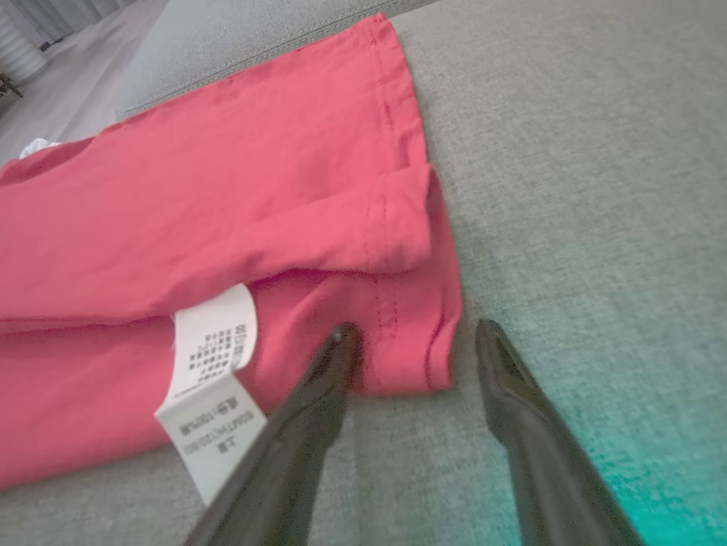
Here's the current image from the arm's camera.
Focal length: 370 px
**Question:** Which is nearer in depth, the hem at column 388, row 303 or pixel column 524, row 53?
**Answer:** That's the hem at column 388, row 303.

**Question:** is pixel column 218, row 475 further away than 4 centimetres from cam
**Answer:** Yes.

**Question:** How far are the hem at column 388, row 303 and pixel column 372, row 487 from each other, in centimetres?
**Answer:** Estimated: 4.6 centimetres.

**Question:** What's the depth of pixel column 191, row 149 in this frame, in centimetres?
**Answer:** I'd estimate 21.0 centimetres.

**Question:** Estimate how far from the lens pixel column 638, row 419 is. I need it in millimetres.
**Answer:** It's roughly 72 millimetres from the lens.

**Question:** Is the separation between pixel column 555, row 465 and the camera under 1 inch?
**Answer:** No.

